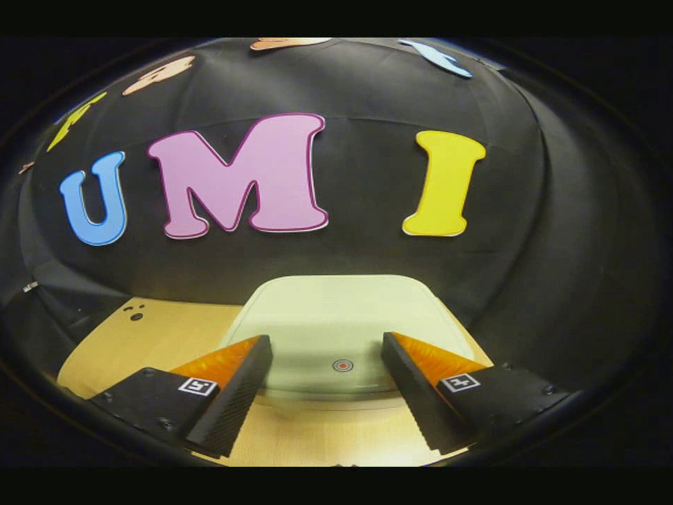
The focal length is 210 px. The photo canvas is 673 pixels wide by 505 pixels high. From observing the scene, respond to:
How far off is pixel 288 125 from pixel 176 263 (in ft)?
1.581

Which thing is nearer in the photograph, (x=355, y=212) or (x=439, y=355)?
(x=439, y=355)

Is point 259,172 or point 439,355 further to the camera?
point 259,172

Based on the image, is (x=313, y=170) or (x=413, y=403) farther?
(x=313, y=170)

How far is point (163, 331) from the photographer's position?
41.8 cm

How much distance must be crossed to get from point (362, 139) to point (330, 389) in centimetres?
40.3

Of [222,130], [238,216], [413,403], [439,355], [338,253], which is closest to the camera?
[413,403]

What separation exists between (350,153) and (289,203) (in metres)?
0.157

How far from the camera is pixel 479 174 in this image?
14.02 inches

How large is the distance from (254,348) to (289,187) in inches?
13.01

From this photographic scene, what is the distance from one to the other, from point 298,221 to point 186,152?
1.009 ft

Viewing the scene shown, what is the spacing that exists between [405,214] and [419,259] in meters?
0.142

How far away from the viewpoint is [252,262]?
18.63 inches

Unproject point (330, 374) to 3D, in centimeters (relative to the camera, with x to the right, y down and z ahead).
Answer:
(-0.3, 10.7, 13.9)

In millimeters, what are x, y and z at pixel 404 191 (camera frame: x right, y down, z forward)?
(135, -138, 389)

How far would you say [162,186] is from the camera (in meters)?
0.318

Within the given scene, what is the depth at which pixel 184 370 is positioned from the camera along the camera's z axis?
69 mm

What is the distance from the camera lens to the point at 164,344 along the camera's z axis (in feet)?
1.222

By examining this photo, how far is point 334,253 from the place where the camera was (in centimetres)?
46.9

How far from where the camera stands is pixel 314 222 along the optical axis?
0.420m

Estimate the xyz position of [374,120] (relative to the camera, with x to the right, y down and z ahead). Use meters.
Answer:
(0.074, -0.276, 0.302)

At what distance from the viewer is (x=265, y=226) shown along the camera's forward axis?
1.367 ft

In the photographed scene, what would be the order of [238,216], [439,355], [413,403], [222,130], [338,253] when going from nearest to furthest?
[413,403] → [439,355] → [222,130] → [238,216] → [338,253]
